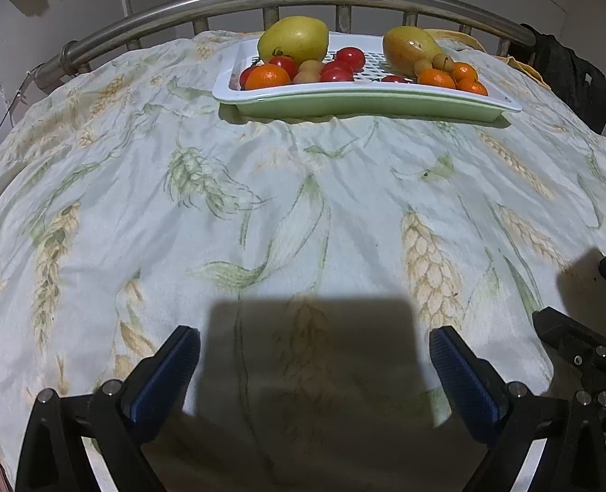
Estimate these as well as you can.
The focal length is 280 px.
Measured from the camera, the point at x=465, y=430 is 3 inches away.
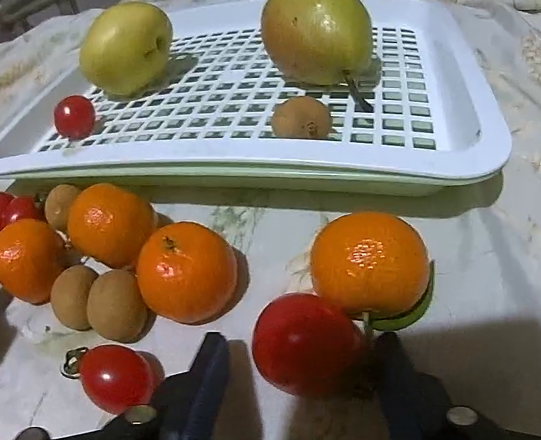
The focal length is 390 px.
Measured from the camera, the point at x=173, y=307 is 5 inches away.
